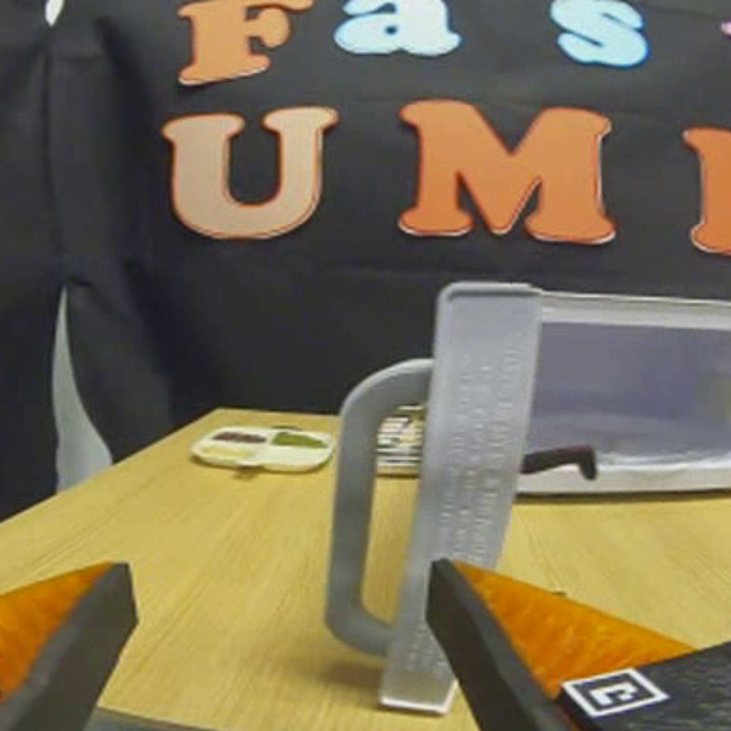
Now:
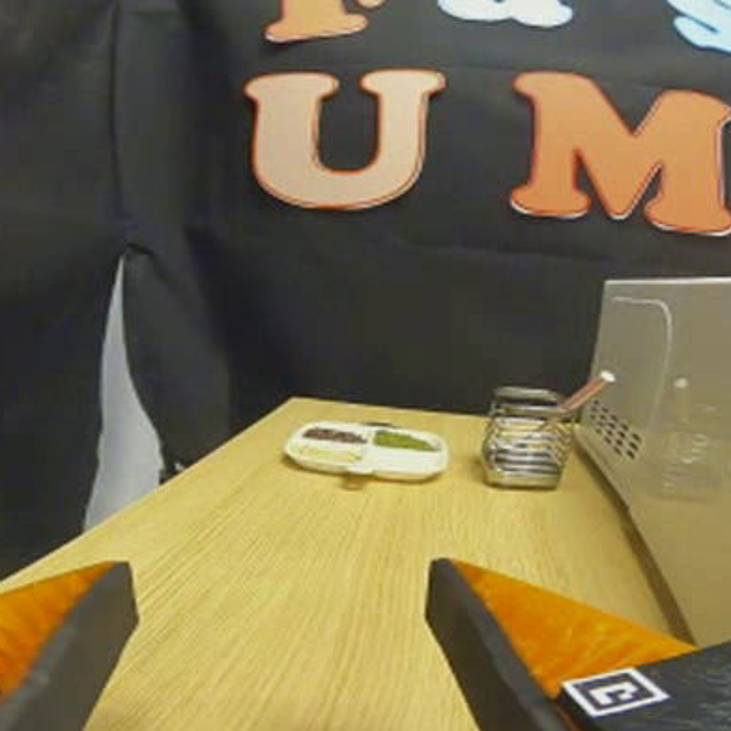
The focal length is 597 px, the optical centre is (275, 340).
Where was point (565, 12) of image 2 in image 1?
[453, 39]
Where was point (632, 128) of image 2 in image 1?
[511, 148]
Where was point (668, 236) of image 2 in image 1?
[549, 247]
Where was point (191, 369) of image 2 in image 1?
[132, 387]
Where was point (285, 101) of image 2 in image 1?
[197, 142]
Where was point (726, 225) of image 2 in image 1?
[606, 232]
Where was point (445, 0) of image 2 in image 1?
[341, 35]
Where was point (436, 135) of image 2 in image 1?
[331, 166]
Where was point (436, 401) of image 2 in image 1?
[343, 405]
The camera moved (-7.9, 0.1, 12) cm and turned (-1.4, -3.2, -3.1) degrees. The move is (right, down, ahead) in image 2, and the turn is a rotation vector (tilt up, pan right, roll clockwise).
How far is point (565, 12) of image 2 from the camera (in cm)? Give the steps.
Same point in image 1: (453, 39)
Lens distortion: too large to triangulate
Estimated depth: about 77.4 cm
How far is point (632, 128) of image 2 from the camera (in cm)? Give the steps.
Same point in image 1: (511, 148)
Lens distortion: too large to triangulate
Estimated depth: about 75.9 cm
